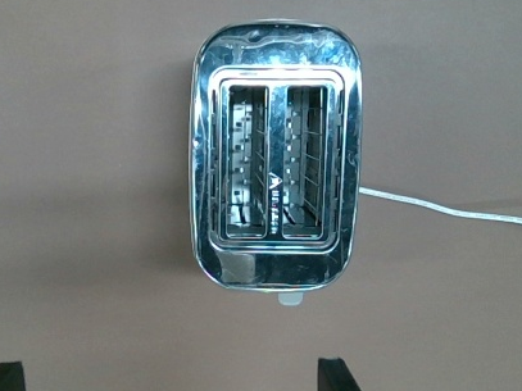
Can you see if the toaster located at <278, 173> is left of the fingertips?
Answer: no
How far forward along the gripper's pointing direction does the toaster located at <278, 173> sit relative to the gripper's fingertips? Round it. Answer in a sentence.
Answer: Along the gripper's pointing direction, the toaster located at <278, 173> lies ahead of the fingertips by 12 in.
